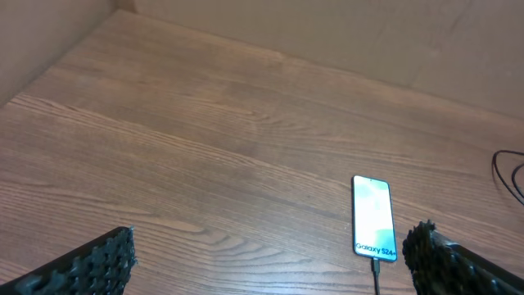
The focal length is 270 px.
Question: From the wrist camera, does the phone located at (x=373, y=228) show up left or right of the gripper?
[A] right [B] left
Answer: [A] right

Question: What's the z-distance of the phone located at (x=373, y=228) from the camera?
[A] 48 cm [B] 95 cm
Answer: [A] 48 cm

